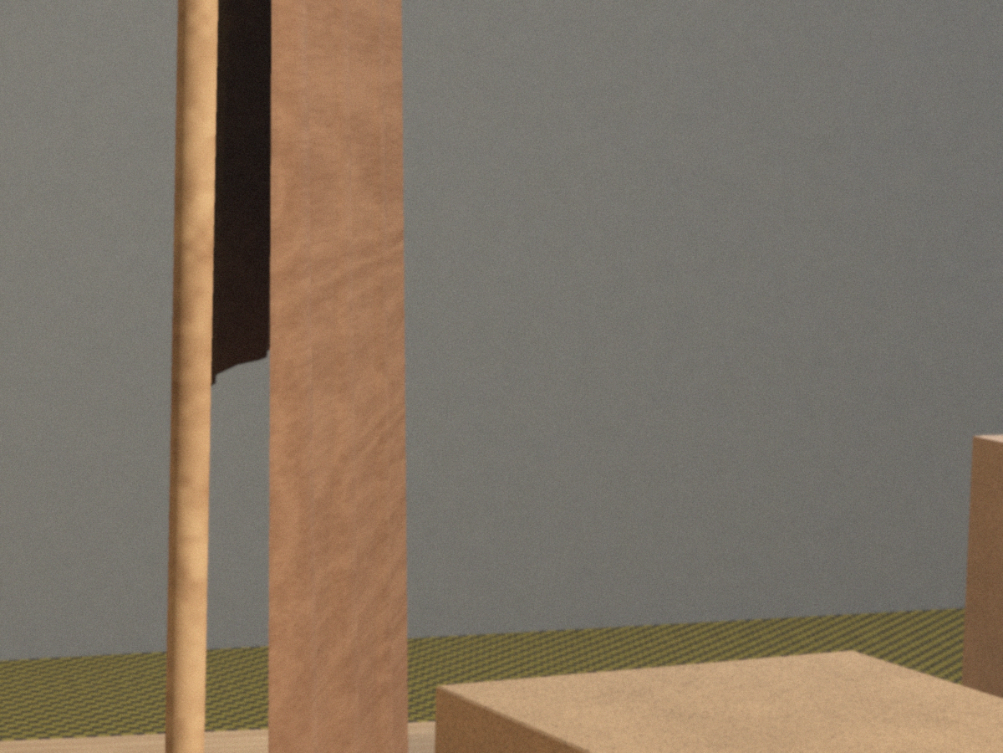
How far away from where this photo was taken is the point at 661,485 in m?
4.57

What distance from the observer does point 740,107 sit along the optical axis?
4560mm

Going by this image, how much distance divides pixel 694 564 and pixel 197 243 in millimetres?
4228

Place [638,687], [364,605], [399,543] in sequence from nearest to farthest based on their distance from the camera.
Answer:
[364,605]
[399,543]
[638,687]

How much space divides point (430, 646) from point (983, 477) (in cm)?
332.2

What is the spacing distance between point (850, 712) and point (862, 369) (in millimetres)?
3791

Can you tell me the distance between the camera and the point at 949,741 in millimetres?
911

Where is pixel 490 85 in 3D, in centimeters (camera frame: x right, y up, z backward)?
(-1.8, 46.9, -437.5)

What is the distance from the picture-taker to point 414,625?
14.491 ft

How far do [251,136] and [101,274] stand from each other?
3688 millimetres

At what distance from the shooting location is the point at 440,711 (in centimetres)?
97.4

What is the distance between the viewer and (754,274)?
15.102 feet

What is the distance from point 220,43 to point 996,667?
2.188ft

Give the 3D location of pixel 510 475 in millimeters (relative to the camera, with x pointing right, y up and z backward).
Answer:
(14, -163, -4459)

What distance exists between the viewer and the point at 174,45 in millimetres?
4159

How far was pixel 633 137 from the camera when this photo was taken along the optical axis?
448.6cm

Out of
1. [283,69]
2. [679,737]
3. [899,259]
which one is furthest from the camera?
[899,259]

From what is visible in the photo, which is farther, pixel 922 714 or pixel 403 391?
pixel 922 714

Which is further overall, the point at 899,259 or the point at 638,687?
the point at 899,259

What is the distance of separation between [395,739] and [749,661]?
444 millimetres

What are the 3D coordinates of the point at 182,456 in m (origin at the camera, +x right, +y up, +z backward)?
(-0.049, -0.012, -0.419)

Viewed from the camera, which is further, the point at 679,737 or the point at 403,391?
the point at 679,737

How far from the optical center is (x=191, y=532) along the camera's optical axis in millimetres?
420
